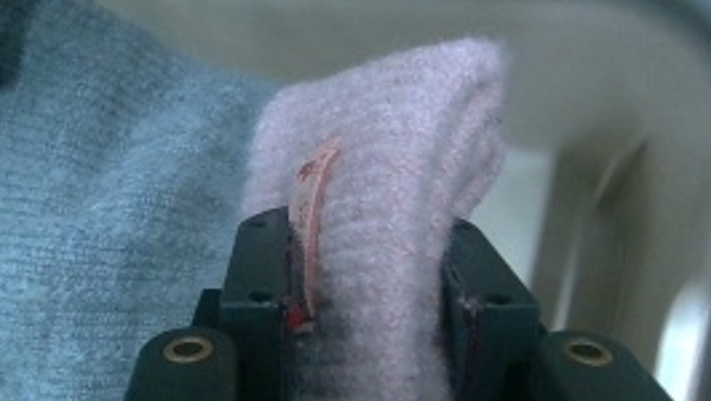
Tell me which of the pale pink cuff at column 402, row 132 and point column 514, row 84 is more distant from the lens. point column 514, row 84
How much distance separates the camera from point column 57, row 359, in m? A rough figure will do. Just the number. 0.10
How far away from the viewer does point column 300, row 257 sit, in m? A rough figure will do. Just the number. 0.09
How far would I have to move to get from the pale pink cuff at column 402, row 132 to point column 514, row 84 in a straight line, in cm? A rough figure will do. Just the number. 8
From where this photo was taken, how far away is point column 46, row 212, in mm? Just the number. 114
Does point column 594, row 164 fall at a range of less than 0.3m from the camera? Yes.
